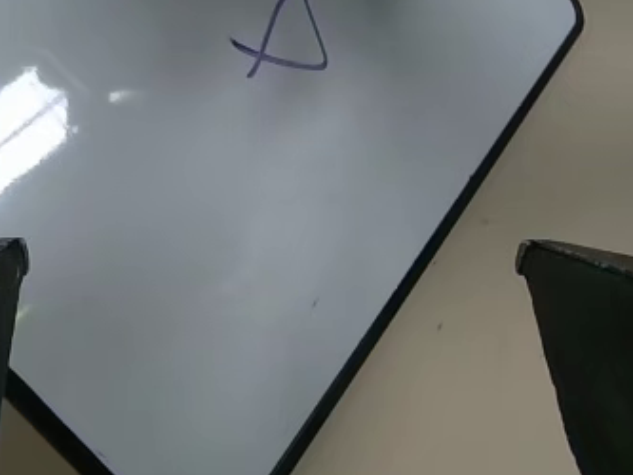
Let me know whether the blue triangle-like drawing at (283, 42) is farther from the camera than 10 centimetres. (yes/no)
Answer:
Yes
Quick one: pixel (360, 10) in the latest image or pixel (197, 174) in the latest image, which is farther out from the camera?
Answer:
Pixel (360, 10) in the latest image
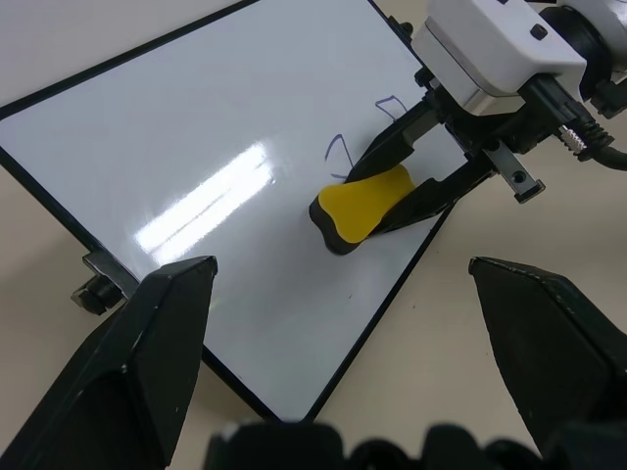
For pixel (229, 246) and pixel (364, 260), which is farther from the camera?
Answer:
Pixel (364, 260)
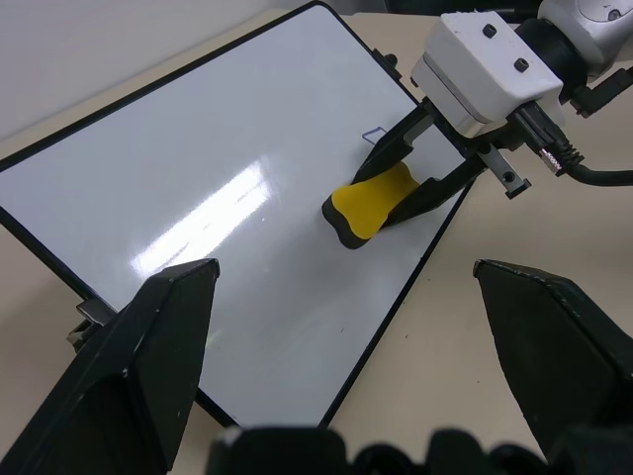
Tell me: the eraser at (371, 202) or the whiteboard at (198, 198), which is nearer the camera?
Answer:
The whiteboard
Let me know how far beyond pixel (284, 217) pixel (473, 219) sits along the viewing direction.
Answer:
6.8 centimetres
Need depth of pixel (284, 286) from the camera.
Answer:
21.8 centimetres
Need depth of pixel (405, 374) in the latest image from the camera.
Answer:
22.3 centimetres
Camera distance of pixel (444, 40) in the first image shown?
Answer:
27.9 centimetres
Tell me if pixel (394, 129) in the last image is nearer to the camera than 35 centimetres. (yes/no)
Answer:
Yes
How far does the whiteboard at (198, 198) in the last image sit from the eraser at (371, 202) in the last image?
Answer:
10.7 centimetres
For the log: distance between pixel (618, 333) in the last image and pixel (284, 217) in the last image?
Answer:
18.4 centimetres
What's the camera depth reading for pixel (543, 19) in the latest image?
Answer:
20.2 centimetres
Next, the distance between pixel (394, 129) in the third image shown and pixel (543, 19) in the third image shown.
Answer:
9.4 centimetres
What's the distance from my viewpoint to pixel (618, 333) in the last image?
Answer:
6.5 centimetres
